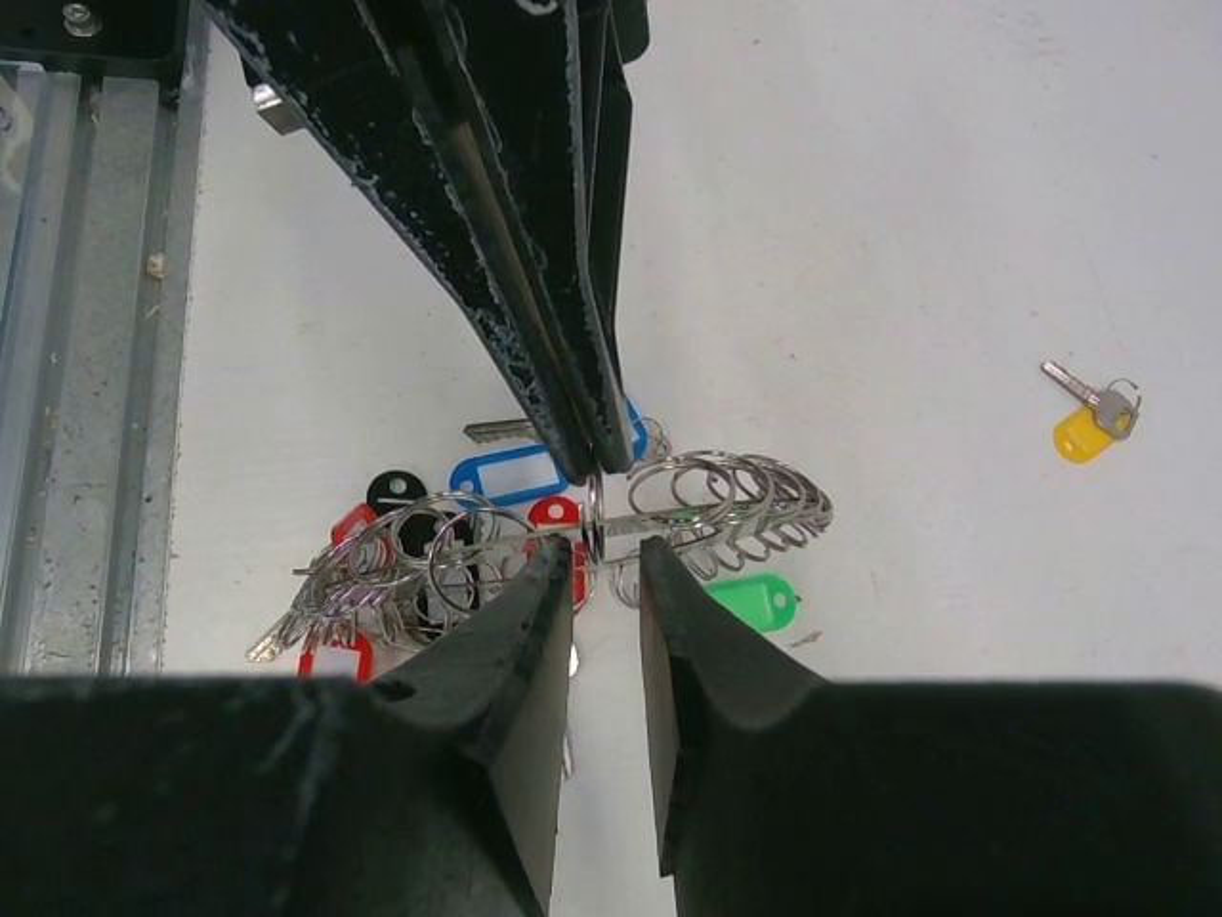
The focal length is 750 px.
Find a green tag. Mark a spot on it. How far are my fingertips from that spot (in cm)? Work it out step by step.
Where the fingertips would meet: pixel (606, 552), depth ≈ 14.9 cm
Green tag: pixel (760, 600), depth ≈ 29.4 cm
Forward = object depth - fingertip depth = 29.4 - 14.9 = 14.5 cm
Right of the fingertips ≈ 6.0 cm
Down from the fingertips ≈ 3.7 cm
Total distance = √(forward² + right² + down²) = √(14.5² + 6.0² + 3.7²) = 16.1 cm
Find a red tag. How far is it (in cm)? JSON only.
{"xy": [554, 511], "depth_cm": 28.6}
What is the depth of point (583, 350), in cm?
12.0
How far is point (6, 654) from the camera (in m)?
0.239
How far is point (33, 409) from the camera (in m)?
0.266
